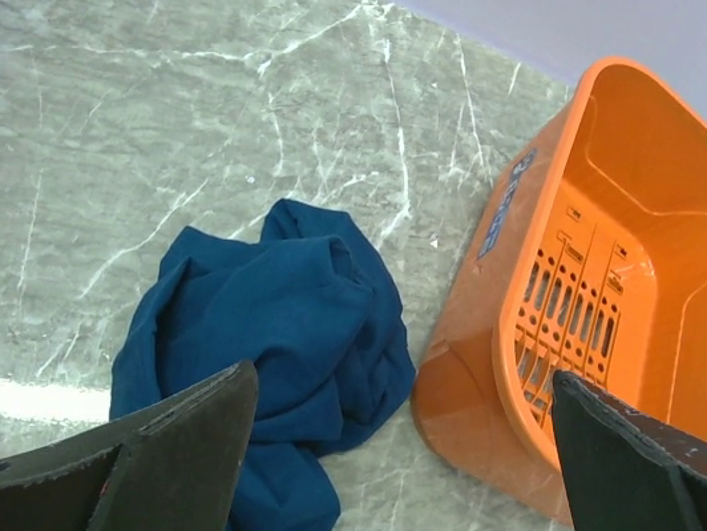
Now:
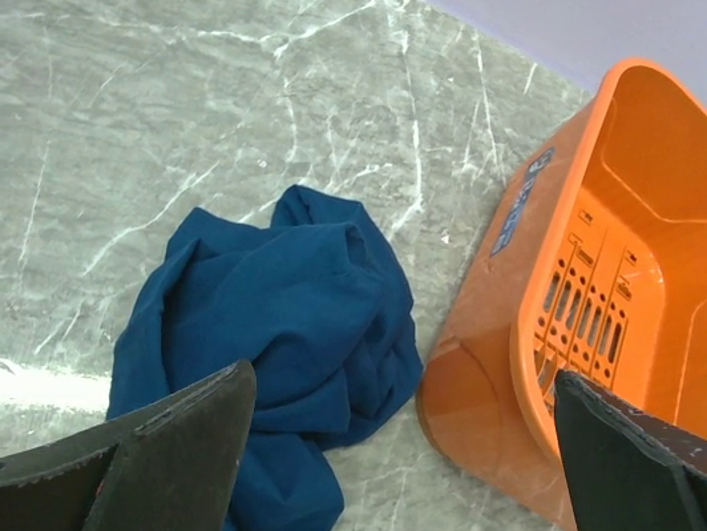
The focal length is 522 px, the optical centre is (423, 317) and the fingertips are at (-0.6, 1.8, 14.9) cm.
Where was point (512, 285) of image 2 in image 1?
[501, 286]
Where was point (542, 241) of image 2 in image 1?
[523, 242]
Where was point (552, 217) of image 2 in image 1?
[532, 218]
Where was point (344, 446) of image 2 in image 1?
[342, 451]
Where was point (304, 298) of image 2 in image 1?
[293, 311]
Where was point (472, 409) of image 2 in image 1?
[463, 410]
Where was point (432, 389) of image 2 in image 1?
[425, 392]
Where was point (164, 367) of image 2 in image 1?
[159, 384]
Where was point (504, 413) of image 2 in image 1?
[492, 413]
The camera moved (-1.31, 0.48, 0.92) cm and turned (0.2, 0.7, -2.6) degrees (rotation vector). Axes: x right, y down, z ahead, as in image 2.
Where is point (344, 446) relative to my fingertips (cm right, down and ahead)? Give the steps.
Match in image 1: (342, 451)
Lens distortion: small
Without the rotation = (342, 451) rotated by (-0.2, -0.7, 2.6) degrees = (329, 449)
Shift in x = 329 - 344 = -15 px
Pixels from centre = 329 - 423 = -94 px
Depth = (focal length * move right - pixels from centre * move ahead) / shift = (522 * (-1.31) - (-94) * 0.92) / (-15) = (-683.82 - (-86.48)) / (-15) = -597.34 / (-15) = 39.8 cm
Right of the camera = (x - centre x) * depth / focal length = (344 - 423) * 39.8 / 522 = -6.0 cm
Down from the camera = (y - centre y) * depth / focal length = (446 - 317) * 39.8 / 522 = 9.8 cm
Offset = (right, down, depth) - fingertips = (-6.0, 9.8, 39.8) - (-0.6, 1.8, 14.9) = (-5.4, 8.0, 24.9) cm
Between the fingers? no
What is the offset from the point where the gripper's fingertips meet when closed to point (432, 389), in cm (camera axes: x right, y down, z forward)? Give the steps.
Match in image 1: (425, 392)
Lens distortion: small
Without the rotation = (425, 392) rotated by (-0.2, -0.7, 2.6) degrees = (415, 394)
Shift in x = 415 - 432 = -17 px
Pixels from centre = 415 - 423 = -8 px
Depth = (focal length * move right - pixels from centre * move ahead) / shift = (522 * (-1.31) - (-8) * 0.92) / (-17) = (-683.82 - (-7.36)) / (-17) = -676.46 / (-17) = 39.8 cm
Right of the camera = (x - centre x) * depth / focal length = (432 - 423) * 39.8 / 522 = 0.7 cm
Down from the camera = (y - centre y) * depth / focal length = (389 - 317) * 39.8 / 522 = 5.5 cm
Offset = (right, down, depth) - fingertips = (0.7, 5.5, 39.8) - (-0.6, 1.8, 14.9) = (1.3, 3.7, 24.9) cm
Between the fingers? no
